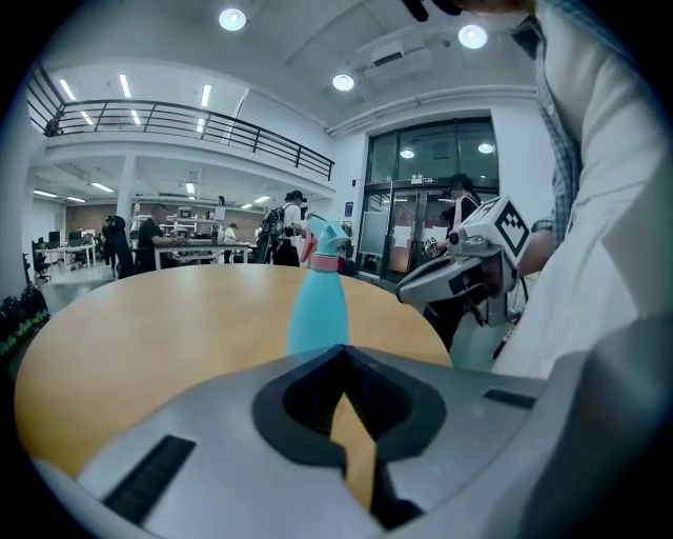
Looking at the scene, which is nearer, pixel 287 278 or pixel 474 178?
pixel 287 278

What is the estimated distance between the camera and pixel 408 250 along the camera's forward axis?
3.537 meters

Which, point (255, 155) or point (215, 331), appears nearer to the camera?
point (215, 331)

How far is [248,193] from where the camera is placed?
13.745 ft

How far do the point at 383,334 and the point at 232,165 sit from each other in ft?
13.105

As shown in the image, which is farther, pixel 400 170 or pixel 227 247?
pixel 400 170

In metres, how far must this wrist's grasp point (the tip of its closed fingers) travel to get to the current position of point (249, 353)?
0.174

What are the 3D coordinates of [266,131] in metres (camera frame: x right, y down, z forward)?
(-1.705, -3.268, 2.839)

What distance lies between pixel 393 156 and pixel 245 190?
4.183 metres

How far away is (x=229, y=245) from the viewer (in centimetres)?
179.9

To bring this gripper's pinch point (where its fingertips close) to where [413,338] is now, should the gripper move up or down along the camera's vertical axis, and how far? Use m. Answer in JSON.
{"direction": "down", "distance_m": 0.077}

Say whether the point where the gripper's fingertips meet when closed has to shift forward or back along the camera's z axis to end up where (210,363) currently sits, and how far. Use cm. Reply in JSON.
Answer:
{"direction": "forward", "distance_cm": 4.6}

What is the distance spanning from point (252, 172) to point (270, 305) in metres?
3.850

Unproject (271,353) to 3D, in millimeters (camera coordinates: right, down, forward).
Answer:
(-97, 121, 205)

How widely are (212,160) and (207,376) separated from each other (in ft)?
12.882

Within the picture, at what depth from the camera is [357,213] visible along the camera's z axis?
3.995 m

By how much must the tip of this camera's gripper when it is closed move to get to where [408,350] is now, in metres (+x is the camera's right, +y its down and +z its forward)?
(0.108, 0.081, 0.127)

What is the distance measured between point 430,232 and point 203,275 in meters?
3.914

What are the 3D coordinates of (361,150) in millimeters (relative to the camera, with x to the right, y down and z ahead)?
(599, -3256, 3698)

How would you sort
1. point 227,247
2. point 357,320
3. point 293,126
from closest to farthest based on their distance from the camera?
point 357,320
point 227,247
point 293,126

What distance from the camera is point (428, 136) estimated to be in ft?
9.401

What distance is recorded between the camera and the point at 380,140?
3649mm

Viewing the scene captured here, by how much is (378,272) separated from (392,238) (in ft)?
3.017

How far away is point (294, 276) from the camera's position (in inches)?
25.66

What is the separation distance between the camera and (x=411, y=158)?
3.239m

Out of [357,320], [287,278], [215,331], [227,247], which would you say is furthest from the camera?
[227,247]

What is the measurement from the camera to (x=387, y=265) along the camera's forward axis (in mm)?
3877
